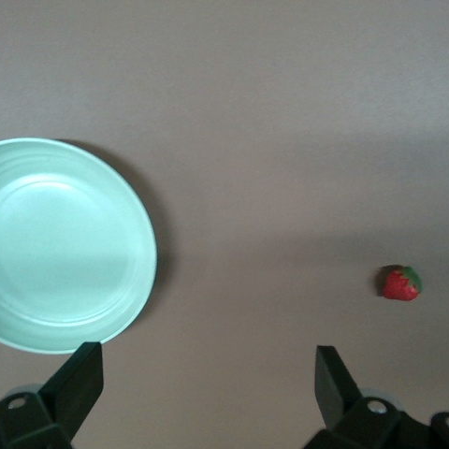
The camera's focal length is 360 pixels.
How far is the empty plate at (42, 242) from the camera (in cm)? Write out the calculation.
Actual span ~ 19.8 cm
Edge pixels: (43, 138), (43, 353)
Apparent span = 353 - 138 = 215 px
Depth = focal length * actual span / apparent span = 360 * 19.8 / 215 = 33.2 cm
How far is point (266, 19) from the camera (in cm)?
29.8
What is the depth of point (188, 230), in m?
0.34
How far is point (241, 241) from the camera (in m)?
0.34
